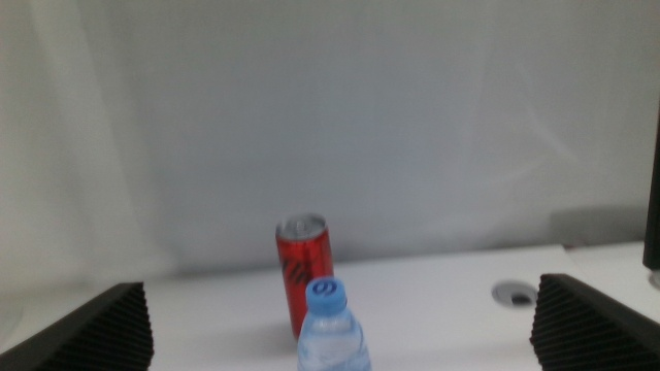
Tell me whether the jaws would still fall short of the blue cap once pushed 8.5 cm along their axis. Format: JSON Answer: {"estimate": true}
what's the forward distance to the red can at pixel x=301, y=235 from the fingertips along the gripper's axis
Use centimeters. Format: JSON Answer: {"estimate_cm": 33.2}
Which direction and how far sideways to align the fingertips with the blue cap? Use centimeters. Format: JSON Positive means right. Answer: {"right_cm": -0.8}
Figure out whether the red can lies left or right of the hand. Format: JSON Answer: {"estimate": "left"}
